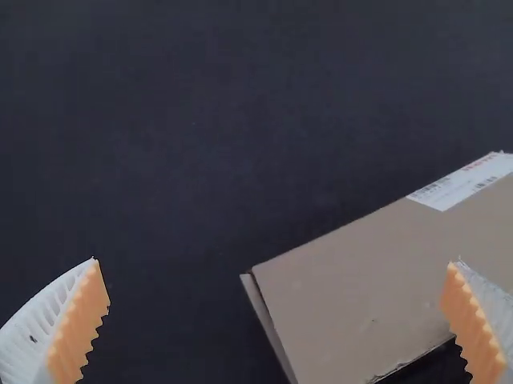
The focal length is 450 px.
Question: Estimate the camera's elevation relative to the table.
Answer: 31.7 cm

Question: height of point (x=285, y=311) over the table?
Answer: 9.7 cm

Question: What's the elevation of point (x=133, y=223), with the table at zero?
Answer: 0.0 cm

